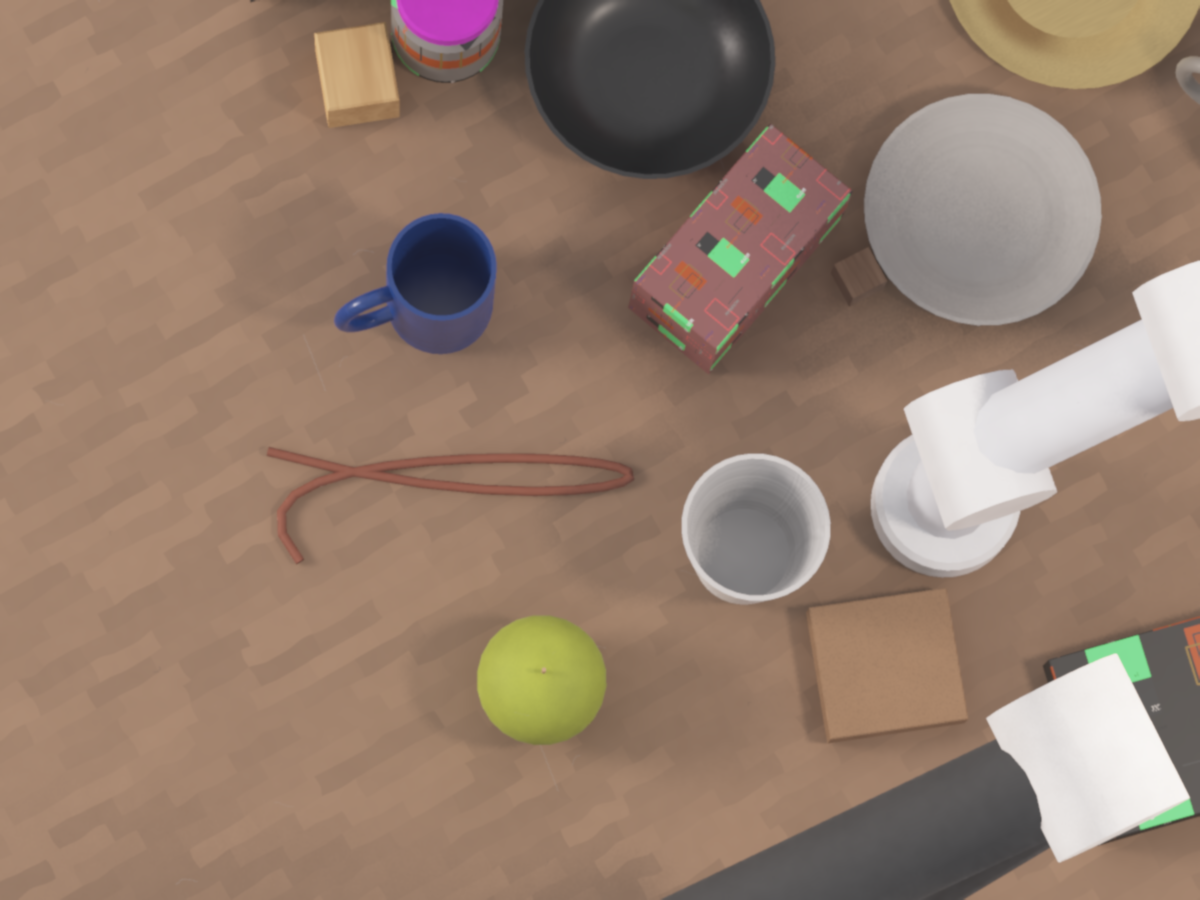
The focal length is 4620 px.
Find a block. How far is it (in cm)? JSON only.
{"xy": [357, 75], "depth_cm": 287.4}
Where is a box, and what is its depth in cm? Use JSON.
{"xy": [739, 248], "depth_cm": 283.1}
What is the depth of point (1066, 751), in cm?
217.0
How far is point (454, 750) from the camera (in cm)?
284.3
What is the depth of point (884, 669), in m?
2.842
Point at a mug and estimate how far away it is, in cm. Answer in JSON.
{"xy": [432, 286], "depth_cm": 289.2}
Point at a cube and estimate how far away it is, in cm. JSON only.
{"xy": [858, 276], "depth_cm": 288.5}
